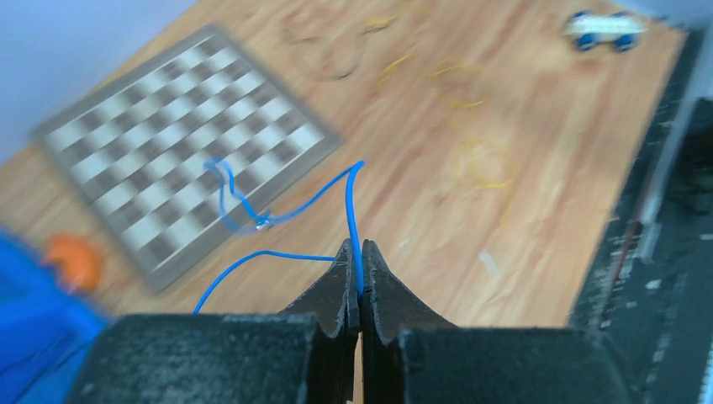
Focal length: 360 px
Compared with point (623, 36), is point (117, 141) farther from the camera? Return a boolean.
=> False
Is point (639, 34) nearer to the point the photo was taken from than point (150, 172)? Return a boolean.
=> False
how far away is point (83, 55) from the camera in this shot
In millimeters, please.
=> 483
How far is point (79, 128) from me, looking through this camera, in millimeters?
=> 466
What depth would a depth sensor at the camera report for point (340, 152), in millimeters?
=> 497
